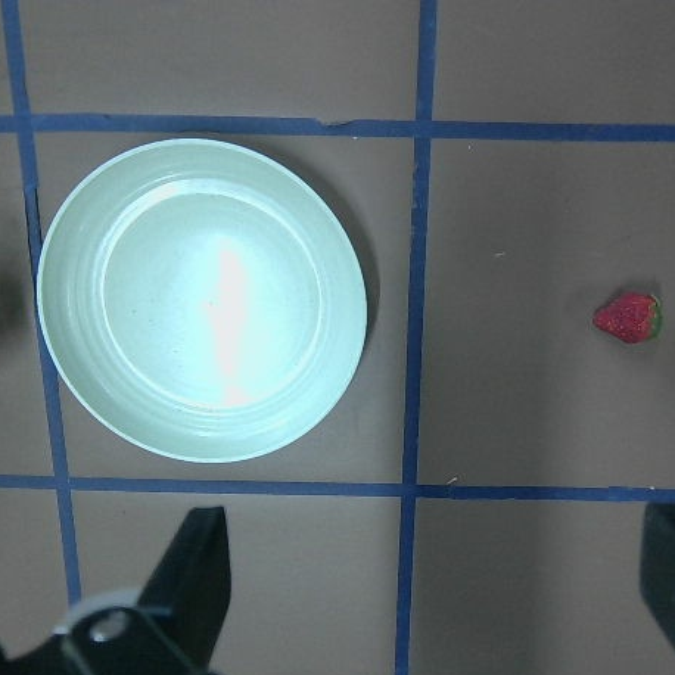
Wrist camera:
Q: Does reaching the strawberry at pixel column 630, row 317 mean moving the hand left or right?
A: Right, that's it.
